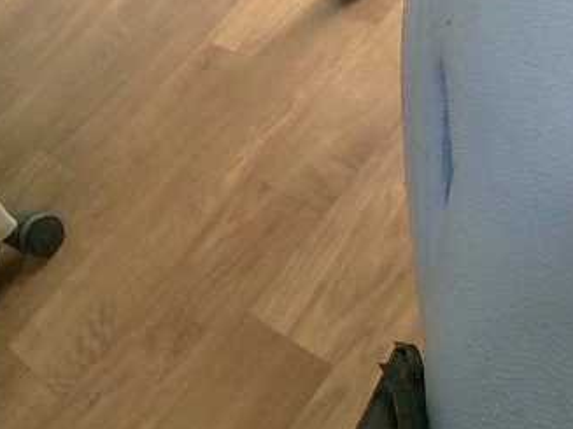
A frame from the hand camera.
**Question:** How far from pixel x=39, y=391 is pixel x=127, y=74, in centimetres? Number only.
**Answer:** 40.2

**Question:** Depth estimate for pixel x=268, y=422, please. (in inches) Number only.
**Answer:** 22.8

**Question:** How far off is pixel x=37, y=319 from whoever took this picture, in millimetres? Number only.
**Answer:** 736

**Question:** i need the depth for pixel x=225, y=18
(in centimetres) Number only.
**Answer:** 88.5

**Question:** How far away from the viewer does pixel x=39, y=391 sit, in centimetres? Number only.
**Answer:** 68.7

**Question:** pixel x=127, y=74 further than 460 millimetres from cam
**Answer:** Yep.

